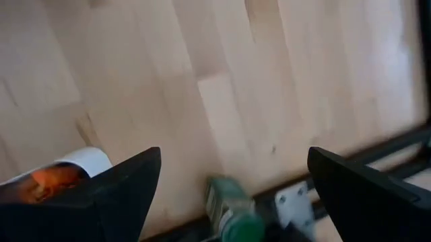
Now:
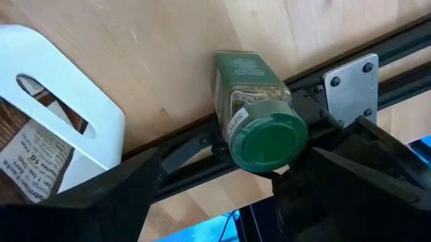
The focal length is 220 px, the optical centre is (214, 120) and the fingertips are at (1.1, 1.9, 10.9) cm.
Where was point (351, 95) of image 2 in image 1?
[293, 209]
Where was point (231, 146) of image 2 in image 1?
[222, 234]
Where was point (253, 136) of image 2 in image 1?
[235, 228]
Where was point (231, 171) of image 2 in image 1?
out of view
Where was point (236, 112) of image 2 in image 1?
[224, 213]
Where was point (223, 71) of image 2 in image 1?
[216, 189]
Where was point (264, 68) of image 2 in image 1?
[238, 188]
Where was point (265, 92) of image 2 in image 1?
[240, 203]
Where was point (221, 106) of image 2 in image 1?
[213, 210]
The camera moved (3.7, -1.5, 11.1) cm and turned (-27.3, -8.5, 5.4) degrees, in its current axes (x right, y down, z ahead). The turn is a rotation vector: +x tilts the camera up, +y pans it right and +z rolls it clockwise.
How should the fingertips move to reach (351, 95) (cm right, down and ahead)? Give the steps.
In image 1: (293, 209)
Lens distortion: small
Corrected for the turn = (293, 209) rotated by (27.3, 8.5, -5.4) degrees = (329, 92)
Disparity in x = 329 − 351 = -22 px
Pixels from centre = 329 − 214 = 115 px
Depth = (focal length × move right − pixels from centre × move ahead) / disparity = (220 × 3.7 − 115 × 11.1) / (-22) = (814 − 1276.5) / (-22) = -462.5 / (-22) = 21.0 cm
Right of the camera ≈ 13.3 cm
Down from the camera ≈ -2.4 cm
From the fingertips = (right, down, depth) − fingertips = (13.3, -2.4, 21.0) − (1.1, 1.9, 10.9) = (12.2, -4.3, 10.1) cm
Between the fingers? no
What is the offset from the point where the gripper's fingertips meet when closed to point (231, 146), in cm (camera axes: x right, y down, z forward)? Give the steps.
In image 1: (222, 234)
Lens distortion: small
Corrected for the turn = (222, 234) rotated by (27.3, 8.5, -5.4) degrees = (258, 119)
Disparity in x = 258 − 231 = 27 px
Pixels from centre = 258 − 214 = 44 px
Depth = (focal length × move right − pixels from centre × move ahead) / disparity = (220 × 3.7 − 44 × 11.1) / 27 = (814 − 488.4) / 27 = 325.6 / 27 = 12.1 cm
Right of the camera = (x − centre x) × depth / focal length = (231 − 214) × 12.1 / 220 = 0.9 cm
Down from the camera = (y − centre y) × depth / focal length = (146 − 120) × 12.1 / 220 = 1.4 cm
From the fingertips = (right, down, depth) − fingertips = (0.9, 1.4, 12.1) − (1.1, 1.9, 10.9) = (-0.2, -0.5, 1.2) cm
Between the fingers? maybe
